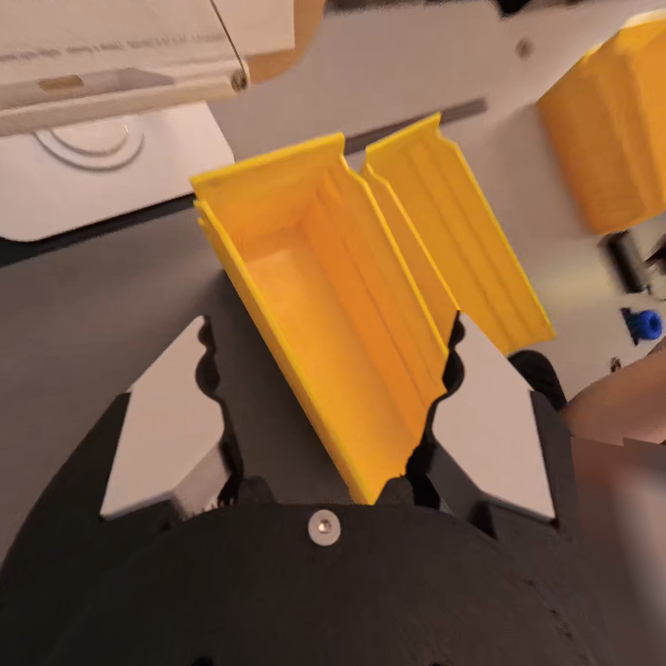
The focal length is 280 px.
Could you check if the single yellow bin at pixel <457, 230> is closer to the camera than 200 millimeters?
No
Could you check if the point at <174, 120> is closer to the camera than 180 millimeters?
No
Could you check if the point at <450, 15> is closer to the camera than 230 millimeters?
No
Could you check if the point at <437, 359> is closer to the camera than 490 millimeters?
Yes
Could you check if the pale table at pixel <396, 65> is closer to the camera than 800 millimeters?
Yes
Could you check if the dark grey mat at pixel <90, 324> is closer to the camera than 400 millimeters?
Yes
